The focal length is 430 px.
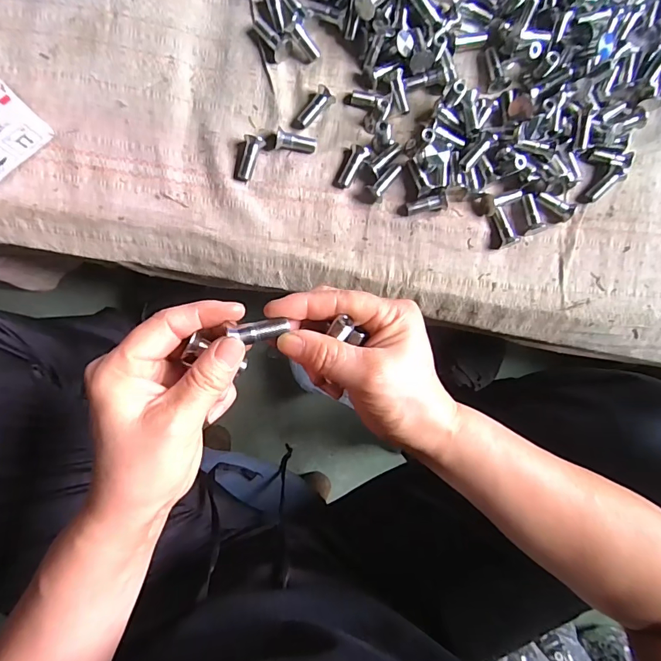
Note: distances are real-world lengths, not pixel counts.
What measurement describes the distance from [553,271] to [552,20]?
8.52 inches

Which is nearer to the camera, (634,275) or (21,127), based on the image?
(21,127)

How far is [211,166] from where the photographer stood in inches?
14.68

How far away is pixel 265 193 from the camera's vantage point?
1.239 ft

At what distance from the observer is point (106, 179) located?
1.197 feet

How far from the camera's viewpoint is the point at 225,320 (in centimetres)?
23.4

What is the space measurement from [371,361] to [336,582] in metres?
0.204

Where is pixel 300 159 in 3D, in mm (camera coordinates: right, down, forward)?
(-26, -149, 377)

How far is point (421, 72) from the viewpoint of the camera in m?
0.378

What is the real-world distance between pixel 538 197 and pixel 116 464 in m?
0.390

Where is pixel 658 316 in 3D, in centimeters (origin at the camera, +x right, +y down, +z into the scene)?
(31.1, -1.4, 40.9)

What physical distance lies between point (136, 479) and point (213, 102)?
320mm

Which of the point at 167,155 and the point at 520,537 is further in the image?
the point at 167,155

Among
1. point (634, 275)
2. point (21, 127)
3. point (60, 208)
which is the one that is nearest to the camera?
point (21, 127)

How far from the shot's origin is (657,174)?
40.8cm

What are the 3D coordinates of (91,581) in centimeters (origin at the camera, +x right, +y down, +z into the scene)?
(-11.7, 12.3, 21.1)

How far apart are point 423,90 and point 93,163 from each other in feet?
0.959

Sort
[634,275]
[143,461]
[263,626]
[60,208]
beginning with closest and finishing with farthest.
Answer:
[143,461] → [263,626] → [60,208] → [634,275]

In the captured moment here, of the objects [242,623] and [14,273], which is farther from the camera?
[14,273]

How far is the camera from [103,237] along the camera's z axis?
1.214 feet

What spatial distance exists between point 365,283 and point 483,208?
12.7 centimetres

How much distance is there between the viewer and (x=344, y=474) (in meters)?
0.698

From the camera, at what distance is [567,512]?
0.804 feet
